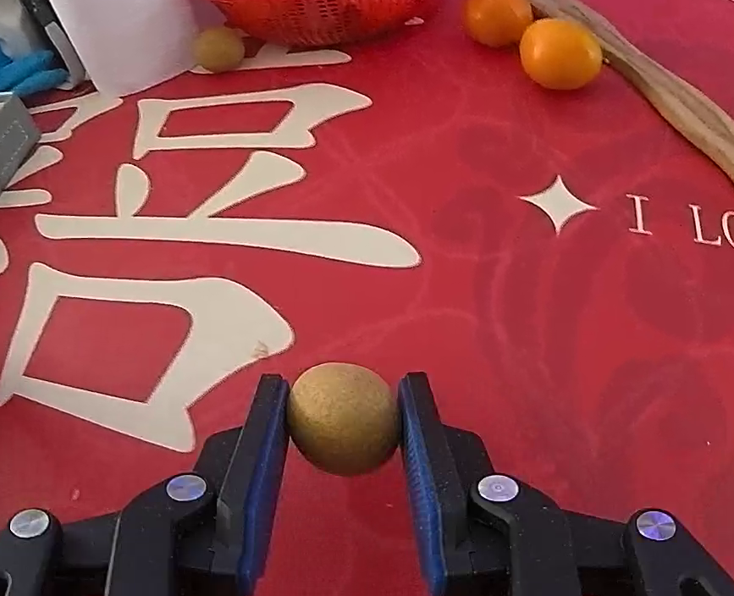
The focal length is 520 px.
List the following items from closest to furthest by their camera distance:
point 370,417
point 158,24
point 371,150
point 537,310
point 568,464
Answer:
point 370,417
point 568,464
point 537,310
point 371,150
point 158,24

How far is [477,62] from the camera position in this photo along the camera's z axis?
0.776ft

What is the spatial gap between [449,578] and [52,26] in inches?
13.12

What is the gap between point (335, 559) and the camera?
5.18 inches

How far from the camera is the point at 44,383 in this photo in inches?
6.75

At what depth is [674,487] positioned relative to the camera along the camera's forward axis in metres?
0.126

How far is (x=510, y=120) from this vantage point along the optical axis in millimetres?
211

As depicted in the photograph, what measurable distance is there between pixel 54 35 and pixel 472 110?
9.74 inches

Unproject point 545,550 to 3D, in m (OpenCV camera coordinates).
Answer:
(0.026, 0.036, 0.066)

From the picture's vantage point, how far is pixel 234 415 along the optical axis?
0.158 m

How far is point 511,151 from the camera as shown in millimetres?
201

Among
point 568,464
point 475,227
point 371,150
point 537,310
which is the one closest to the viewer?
point 568,464

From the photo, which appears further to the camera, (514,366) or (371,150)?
(371,150)

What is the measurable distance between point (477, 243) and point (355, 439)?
0.319ft

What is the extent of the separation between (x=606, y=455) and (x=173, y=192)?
197 millimetres

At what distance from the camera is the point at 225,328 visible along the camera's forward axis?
0.576 ft

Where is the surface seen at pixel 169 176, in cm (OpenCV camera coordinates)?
(-9.0, -5.5, 22.2)

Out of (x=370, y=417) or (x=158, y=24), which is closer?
(x=370, y=417)

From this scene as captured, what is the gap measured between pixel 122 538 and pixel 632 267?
0.169 meters

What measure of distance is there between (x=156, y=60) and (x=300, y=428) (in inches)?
9.47

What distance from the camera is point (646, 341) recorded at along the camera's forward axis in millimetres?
151

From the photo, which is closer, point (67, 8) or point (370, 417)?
point (370, 417)

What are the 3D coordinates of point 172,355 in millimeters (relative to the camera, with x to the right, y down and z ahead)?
(-67, 21, 172)
